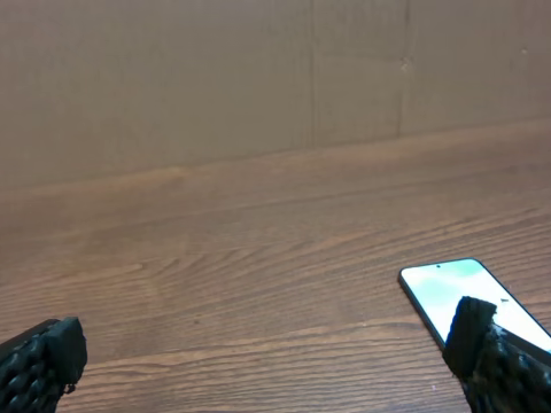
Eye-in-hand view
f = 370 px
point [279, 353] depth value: 28.3 centimetres
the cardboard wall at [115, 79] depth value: 53.2 centimetres
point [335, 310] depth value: 31.8 centimetres
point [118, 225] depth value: 45.9 centimetres
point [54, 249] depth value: 42.1 centimetres
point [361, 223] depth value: 42.6 centimetres
